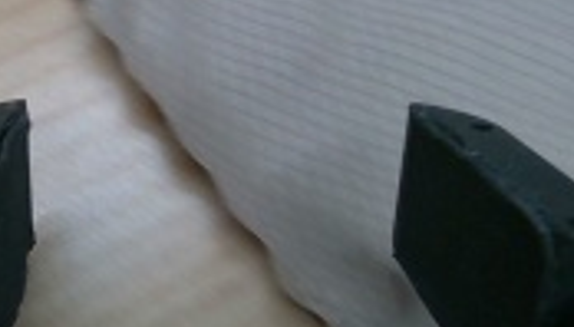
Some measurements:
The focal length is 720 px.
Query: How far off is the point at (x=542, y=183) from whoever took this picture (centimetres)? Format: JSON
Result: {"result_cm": 8.1}
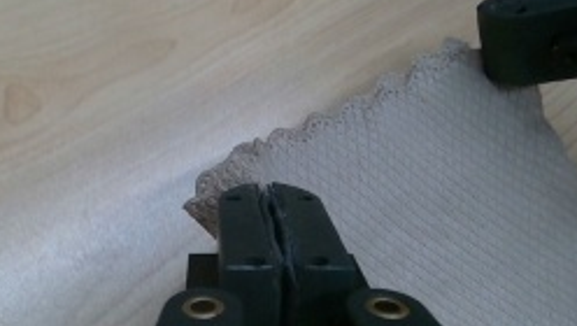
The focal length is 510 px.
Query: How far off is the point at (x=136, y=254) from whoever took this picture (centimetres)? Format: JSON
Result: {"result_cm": 13.8}
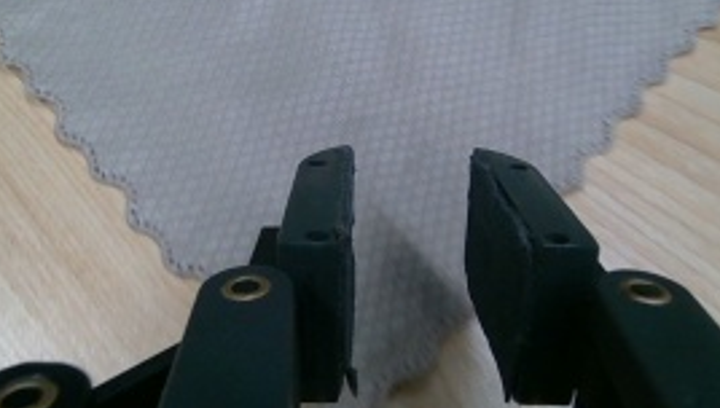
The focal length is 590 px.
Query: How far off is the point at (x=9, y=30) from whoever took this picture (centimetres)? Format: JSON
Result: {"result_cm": 14.5}
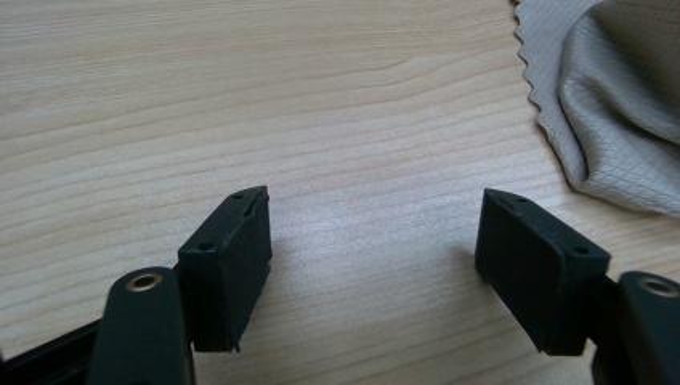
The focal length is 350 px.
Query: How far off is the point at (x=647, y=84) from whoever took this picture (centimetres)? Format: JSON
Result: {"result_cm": 13.0}
